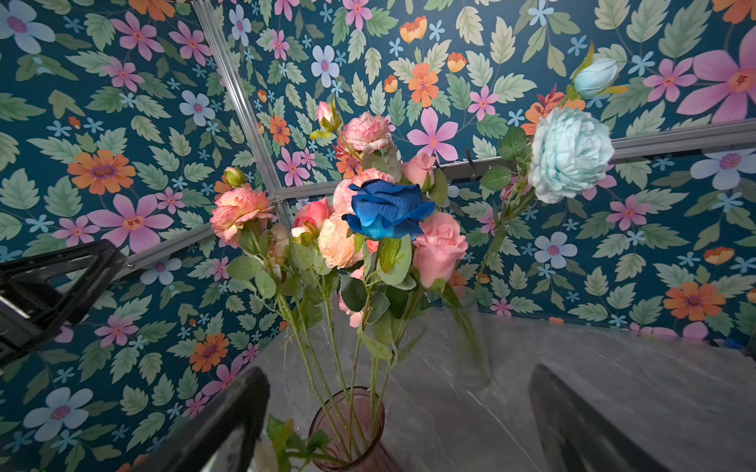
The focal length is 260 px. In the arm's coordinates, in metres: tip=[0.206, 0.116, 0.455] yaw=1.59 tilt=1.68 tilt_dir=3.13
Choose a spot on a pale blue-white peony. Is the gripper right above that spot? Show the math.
Pale blue-white peony: at (570, 155)
Going straight down, the gripper lands: below the picture
Offset right in the picture ≈ 0.158 m
Offset up in the picture ≈ 0.157 m
Picture right, in the arm's axes = (cos(yaw), sin(yaw)) = (cos(1.59), sin(1.59)) = (-0.019, 1.000)
Picture up, in the arm's axes = (-sin(yaw), cos(yaw)) = (-1.000, -0.019)
Move = offset right × picture right + offset up × picture up = 0.158 × (-0.019, 1.000) + 0.157 × (-1.000, -0.019) = (-0.160, 0.155) m
New position = tip + move = (0.206, 0.116) + (-0.160, 0.155) = (0.046, 0.271) m
Length of the move = √((-0.160)² + 0.155²) = 0.223 m
Lined up (within 0.02 m)? 0.223 ≥ 0.02, so no
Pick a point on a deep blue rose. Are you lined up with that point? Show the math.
Deep blue rose: at (386, 211)
Going straight down, the gripper lands: below the picture
Offset right in the picture ≈ 0.003 m
Offset up in the picture ≈ 0.111 m
Picture right, in the arm's axes = (cos(yaw), sin(yaw)) = (cos(1.59), sin(1.59)) = (-0.019, 1.000)
Picture up, in the arm's axes = (-sin(yaw), cos(yaw)) = (-1.000, -0.019)
Move = offset right × picture right + offset up × picture up = 0.003 × (-0.019, 1.000) + 0.111 × (-1.000, -0.019) = (-0.111, 0.001) m
New position = tip + move = (0.206, 0.116) + (-0.111, 0.001) = (0.095, 0.117) m
Length of the move = √((-0.111)² + 0.001²) = 0.111 m
Lined up (within 0.02 m)? 0.111 ≥ 0.02, so no
